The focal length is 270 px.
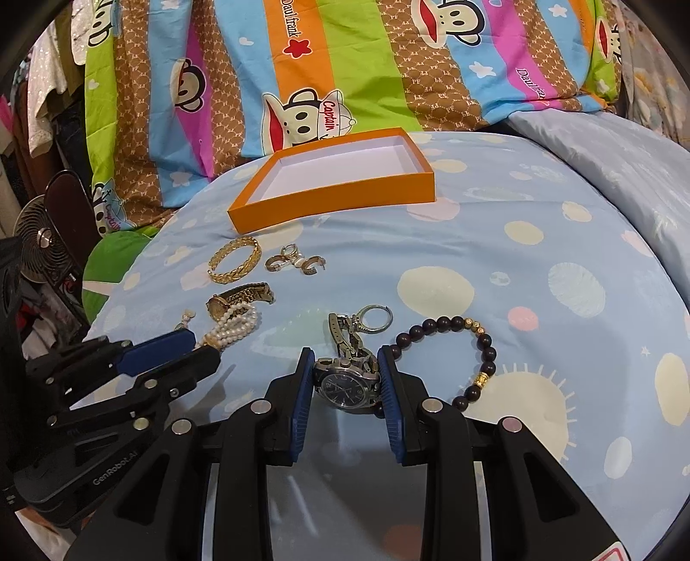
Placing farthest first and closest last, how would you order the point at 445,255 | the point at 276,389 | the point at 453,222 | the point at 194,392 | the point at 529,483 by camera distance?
1. the point at 453,222
2. the point at 445,255
3. the point at 194,392
4. the point at 276,389
5. the point at 529,483

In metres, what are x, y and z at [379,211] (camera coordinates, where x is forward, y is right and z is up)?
(0.235, 0.030, 0.072)

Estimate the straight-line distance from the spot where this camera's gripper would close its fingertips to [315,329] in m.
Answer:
0.042

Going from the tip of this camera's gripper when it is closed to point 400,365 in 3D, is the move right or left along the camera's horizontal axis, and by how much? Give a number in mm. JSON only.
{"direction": "right", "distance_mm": 27}

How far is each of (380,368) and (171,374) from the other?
0.338 feet

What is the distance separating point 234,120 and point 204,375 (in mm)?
676

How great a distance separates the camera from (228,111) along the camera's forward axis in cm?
54.3

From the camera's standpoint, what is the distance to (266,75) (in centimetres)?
45.1

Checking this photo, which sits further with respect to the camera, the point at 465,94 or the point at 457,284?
the point at 465,94

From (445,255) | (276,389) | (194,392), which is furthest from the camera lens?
(445,255)

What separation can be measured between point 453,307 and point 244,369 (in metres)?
0.133

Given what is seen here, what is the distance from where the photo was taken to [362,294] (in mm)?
174

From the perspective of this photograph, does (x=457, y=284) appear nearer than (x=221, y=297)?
Yes

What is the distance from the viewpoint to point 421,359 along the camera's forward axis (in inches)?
5.26

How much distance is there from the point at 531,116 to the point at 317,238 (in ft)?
1.572

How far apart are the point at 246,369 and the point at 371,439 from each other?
8.8 centimetres

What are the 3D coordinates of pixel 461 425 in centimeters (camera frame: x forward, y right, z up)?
(6.8, 3.5, -4.0)

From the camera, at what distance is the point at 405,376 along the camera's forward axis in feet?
0.318

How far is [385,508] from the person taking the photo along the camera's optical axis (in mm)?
87

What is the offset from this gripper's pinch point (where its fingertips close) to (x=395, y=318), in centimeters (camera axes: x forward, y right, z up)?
(2.6, 2.8, 2.0)

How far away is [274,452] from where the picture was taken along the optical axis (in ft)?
0.213

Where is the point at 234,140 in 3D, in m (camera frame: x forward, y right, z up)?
(0.548, -0.278, 0.373)

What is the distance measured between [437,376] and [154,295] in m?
0.285

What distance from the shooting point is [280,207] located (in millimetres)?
248

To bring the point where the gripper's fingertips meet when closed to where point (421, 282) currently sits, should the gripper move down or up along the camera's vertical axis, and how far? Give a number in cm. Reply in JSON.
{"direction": "up", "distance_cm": 4.2}

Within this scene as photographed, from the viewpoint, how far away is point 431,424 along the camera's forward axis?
7.1cm
